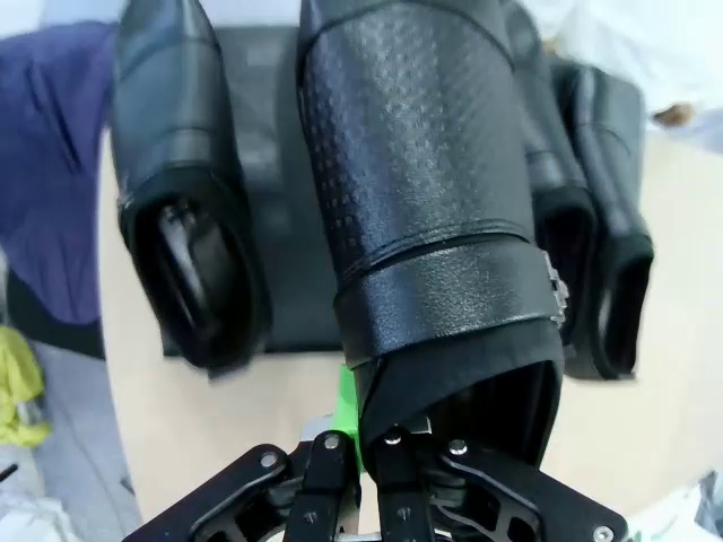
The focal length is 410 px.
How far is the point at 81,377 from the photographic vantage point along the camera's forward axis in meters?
1.138

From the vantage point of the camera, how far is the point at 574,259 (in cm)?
26.7

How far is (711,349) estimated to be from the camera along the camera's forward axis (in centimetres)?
50.5

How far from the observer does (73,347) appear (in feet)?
2.498

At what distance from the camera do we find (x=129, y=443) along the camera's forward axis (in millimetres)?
351

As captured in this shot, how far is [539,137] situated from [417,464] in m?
0.226

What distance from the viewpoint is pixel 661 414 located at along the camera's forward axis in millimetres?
480

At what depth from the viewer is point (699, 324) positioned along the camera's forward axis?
0.496 meters

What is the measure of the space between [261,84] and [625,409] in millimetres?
572

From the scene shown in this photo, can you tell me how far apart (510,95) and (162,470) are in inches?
17.19

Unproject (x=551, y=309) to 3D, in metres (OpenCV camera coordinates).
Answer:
(0.051, 0.009, 0.104)

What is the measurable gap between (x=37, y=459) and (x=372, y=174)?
174.7 cm

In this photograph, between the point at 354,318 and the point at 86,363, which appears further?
the point at 86,363

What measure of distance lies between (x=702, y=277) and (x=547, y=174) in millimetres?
503

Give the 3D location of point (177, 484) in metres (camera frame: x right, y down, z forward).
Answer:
(-0.195, 0.217, 0.360)

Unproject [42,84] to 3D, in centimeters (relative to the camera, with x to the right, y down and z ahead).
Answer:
(-53.1, -31.9, 46.6)

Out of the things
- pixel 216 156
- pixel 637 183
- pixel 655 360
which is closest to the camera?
pixel 216 156

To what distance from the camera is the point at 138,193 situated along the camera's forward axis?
0.597ft

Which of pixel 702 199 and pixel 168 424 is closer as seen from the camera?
pixel 168 424

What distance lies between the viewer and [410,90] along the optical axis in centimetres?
10.5

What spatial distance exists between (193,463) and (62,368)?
1162 mm

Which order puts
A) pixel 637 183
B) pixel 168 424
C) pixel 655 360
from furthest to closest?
pixel 655 360
pixel 168 424
pixel 637 183

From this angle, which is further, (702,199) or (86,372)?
(86,372)
